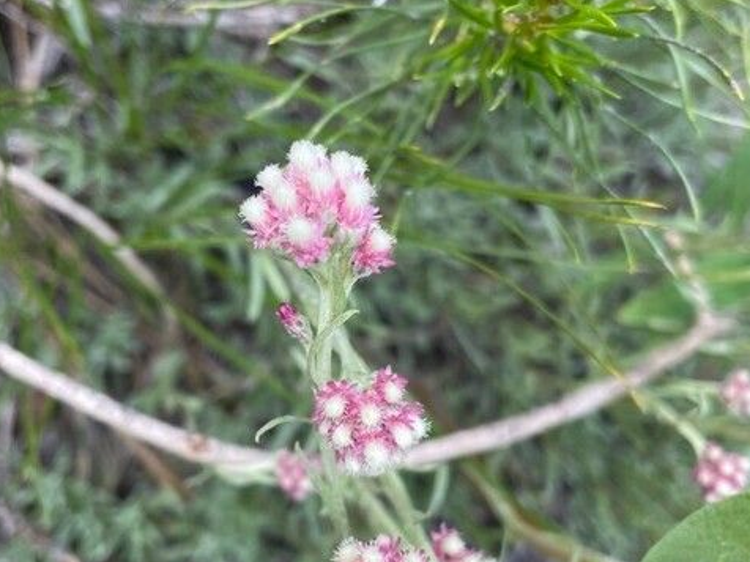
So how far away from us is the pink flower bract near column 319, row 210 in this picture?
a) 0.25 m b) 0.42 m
a
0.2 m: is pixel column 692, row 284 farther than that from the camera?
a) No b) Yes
b
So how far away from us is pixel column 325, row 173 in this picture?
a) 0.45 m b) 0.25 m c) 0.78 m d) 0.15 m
b
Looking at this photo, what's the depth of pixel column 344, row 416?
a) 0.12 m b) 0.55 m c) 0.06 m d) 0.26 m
d
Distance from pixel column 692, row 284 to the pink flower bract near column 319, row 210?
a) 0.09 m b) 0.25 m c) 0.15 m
c
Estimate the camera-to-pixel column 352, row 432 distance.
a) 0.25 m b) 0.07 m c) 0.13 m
a
